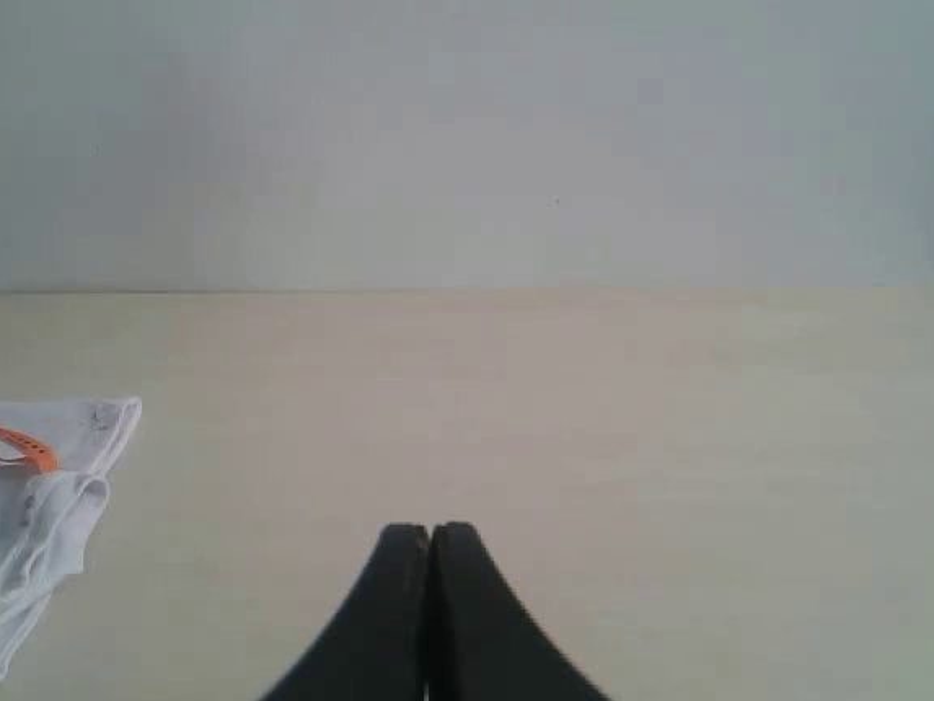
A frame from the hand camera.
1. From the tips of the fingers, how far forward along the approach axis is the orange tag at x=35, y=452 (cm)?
29.4 centimeters more.
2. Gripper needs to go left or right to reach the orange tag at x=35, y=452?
From what I can see, left.
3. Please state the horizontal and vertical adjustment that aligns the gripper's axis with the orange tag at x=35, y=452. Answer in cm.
It's 20.8 centimeters to the left and 12.7 centimeters down in the gripper's frame.
